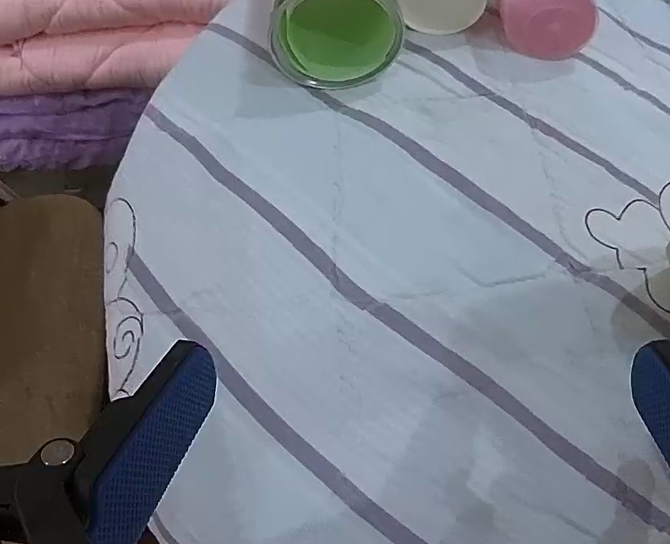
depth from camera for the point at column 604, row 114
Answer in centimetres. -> ~23.1 cm
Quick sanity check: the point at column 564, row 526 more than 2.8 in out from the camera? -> Yep
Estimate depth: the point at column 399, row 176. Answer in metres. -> ~0.223 m
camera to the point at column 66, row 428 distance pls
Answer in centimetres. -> ~47.0 cm
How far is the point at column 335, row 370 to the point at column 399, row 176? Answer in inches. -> ~3.7 in
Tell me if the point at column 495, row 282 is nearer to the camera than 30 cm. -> Yep
